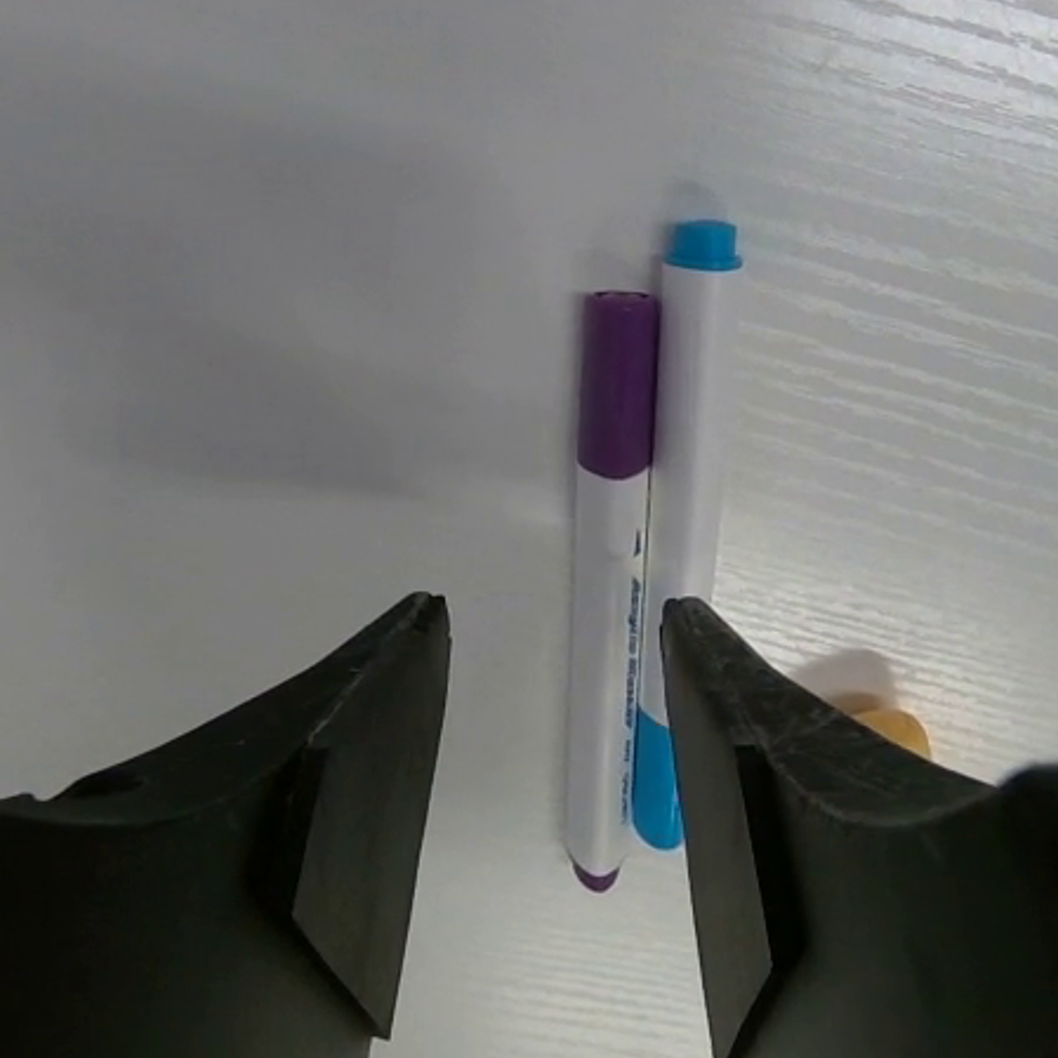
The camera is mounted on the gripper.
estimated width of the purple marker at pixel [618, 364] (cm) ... 1.3
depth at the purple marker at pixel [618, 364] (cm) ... 15.1
